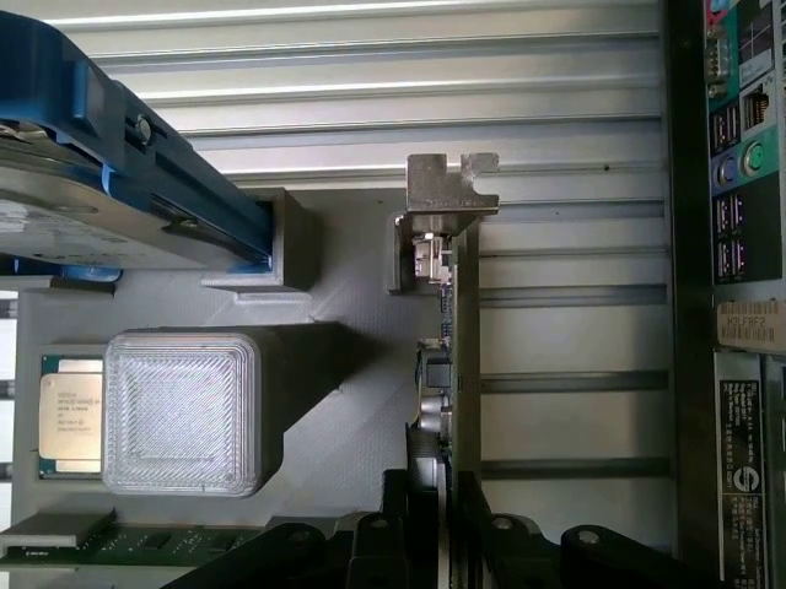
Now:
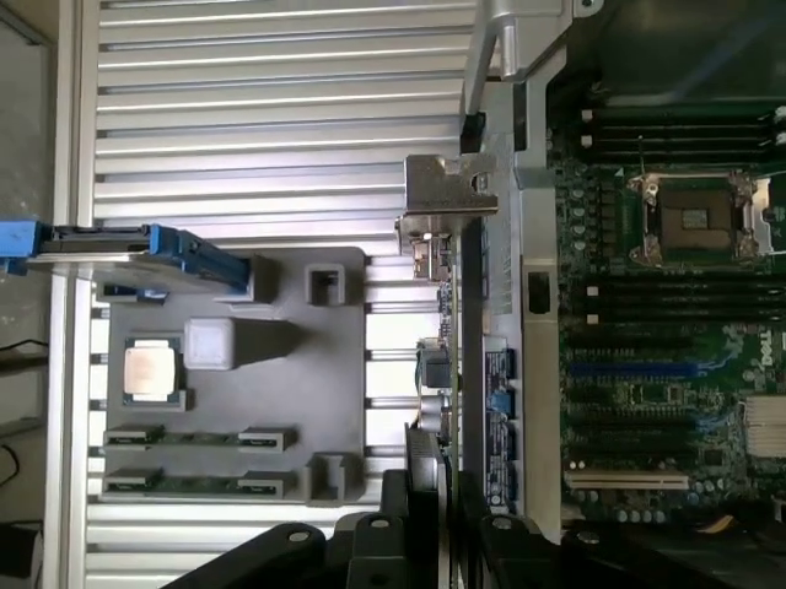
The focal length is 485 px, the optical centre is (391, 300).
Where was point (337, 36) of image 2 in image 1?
out of view
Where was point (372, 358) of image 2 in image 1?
[494, 391]
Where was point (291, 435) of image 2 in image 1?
hidden
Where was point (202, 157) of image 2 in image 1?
[182, 32]
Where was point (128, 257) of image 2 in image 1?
out of view
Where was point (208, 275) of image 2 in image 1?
[188, 225]
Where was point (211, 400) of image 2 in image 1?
hidden
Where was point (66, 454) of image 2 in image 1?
out of view
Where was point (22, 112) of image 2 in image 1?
out of view
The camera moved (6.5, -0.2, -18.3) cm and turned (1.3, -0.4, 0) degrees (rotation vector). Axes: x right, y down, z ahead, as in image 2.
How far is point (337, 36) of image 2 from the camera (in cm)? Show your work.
Match in image 1: out of view, so can't triangulate
Depth ≈ 42.2 cm
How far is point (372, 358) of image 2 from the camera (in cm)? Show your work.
Match in image 1: (494, 391)
Lens distortion: small
With the camera's turn undone = (494, 391) rotated by (-1.3, 0.4, 0) degrees = (498, 403)
Disparity in x = 498 - 372 = 126 px
Pixels from centre = 498 - 391 = 107 px
Depth = (focal length * move right - pixels from centre * move ahead) / disparity = (485 * 6.5 - 107 * (-18.3)) / 126 = (3152.5 - (-1958.1)) / 126 = 5110.6 / 126 = 40.6 cm
